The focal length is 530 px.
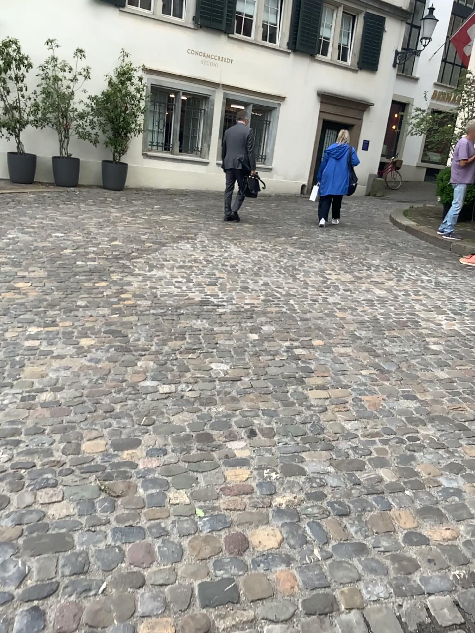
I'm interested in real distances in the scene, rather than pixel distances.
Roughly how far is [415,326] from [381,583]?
276cm

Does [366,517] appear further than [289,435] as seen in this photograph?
No

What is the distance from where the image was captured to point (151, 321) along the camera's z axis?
12.5 feet

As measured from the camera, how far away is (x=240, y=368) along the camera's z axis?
3.16m

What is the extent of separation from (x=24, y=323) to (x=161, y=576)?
2.38 m

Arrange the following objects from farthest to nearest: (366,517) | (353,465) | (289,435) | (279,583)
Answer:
1. (289,435)
2. (353,465)
3. (366,517)
4. (279,583)

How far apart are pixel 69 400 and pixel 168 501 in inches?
36.5

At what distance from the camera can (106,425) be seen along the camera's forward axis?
244 cm

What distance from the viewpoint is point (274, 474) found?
2.18 m

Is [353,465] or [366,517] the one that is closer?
[366,517]

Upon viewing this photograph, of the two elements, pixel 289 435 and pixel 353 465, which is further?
pixel 289 435

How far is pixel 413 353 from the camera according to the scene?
11.9 feet

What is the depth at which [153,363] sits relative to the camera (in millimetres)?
3133

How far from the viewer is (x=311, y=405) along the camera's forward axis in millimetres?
2789

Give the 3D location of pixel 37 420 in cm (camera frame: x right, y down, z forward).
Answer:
(-92, 51, 244)

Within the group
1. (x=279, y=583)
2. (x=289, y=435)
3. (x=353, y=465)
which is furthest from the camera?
(x=289, y=435)

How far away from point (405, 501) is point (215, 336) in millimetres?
1839

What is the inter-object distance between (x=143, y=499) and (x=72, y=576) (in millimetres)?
400

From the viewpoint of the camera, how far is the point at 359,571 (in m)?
1.73

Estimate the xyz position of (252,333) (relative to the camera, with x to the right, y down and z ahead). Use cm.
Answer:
(11, 17, 372)

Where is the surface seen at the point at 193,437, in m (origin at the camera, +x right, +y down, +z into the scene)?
(-0.20, 0.58, 2.40)

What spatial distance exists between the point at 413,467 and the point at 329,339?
1544 millimetres

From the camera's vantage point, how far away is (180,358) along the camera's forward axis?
3.23 m
